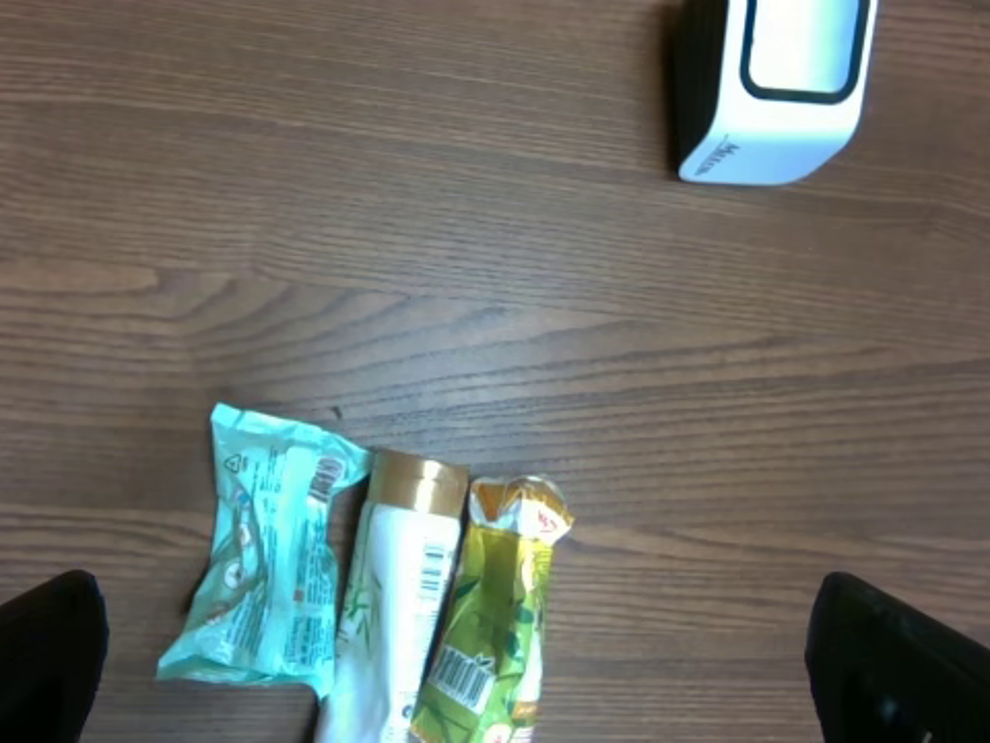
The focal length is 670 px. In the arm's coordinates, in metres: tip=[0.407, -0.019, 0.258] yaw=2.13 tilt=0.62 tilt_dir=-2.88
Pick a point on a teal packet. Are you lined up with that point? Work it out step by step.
Teal packet: at (258, 632)
Spot straight below the gripper: (341, 505)
Error right in the image ≈ -0.036 m
Error up in the image ≈ -0.056 m
Image right, in the arm's axes = (cos(yaw), sin(yaw)) = (cos(2.13), sin(2.13)) = (-0.531, 0.848)
Image up, in the arm's axes = (-sin(yaw), cos(yaw)) = (-0.848, -0.531)
Move = error right × image right + error up × image up = -0.036 × (-0.531, 0.848) + (-0.056) × (-0.848, -0.531) = (0.067, -0.001) m
Target = tip + move = (0.407, -0.019) + (0.067, -0.001) = (0.474, -0.020) m
Distance to move = √(0.067² + (-0.001)²) = 0.067 m
Lined up (within 0.02 m)? 0.067 ≥ 0.02, so no
